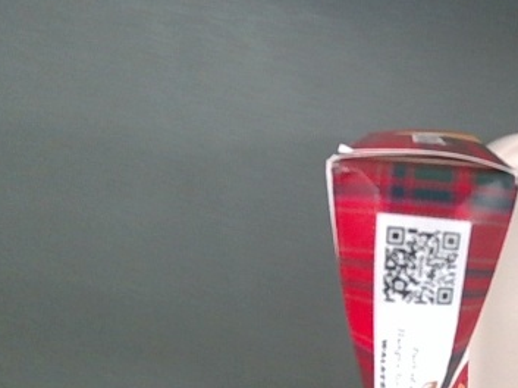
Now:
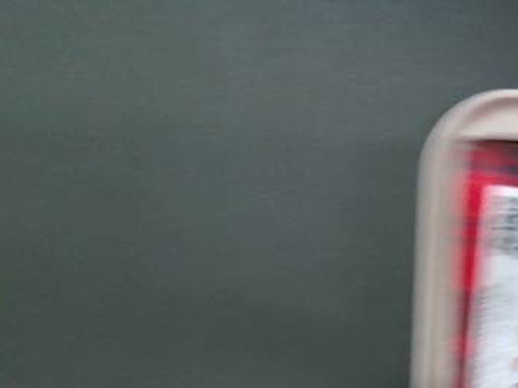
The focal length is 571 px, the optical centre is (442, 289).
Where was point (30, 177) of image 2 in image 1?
[80, 224]
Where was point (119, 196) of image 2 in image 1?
[172, 238]
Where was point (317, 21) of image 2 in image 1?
[363, 75]
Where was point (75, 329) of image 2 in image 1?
[128, 366]
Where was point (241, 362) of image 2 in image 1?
[295, 383]
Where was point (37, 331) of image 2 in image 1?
[88, 370]
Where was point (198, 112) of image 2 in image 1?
[251, 158]
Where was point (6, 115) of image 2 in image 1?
[55, 167]
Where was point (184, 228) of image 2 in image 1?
[238, 265]
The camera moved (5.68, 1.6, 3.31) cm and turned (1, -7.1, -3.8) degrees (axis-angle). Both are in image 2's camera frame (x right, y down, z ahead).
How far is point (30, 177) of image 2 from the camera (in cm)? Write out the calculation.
In image 1: (80, 224)
Lens distortion: small
With the camera's turn undone = (80, 224) rotated by (-1, 7.1, 3.8) degrees = (177, 218)
Shift in x = 177 - 30 = 147 px
Pixels from centre = 177 - 442 = -265 px
Depth = (focal length · move right - pixels from centre · move ahead) / shift = (571 · 5.68 - (-265) · 3.31) / 147 = (3243.28 - (-877.15)) / 147 = 4120.43 / 147 = 28.0 cm
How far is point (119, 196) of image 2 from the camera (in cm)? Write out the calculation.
In image 1: (172, 238)
Lens distortion: small
With the camera's turn undone = (172, 238) rotated by (-1, 7.1, 3.8) degrees = (258, 236)
Shift in x = 258 - 119 = 139 px
Pixels from centre = 258 - 442 = -184 px
Depth = (focal length · move right - pixels from centre · move ahead) / shift = (571 · 5.68 - (-184) · 3.31) / 139 = (3243.28 - (-609.04)) / 139 = 3852.32 / 139 = 27.7 cm
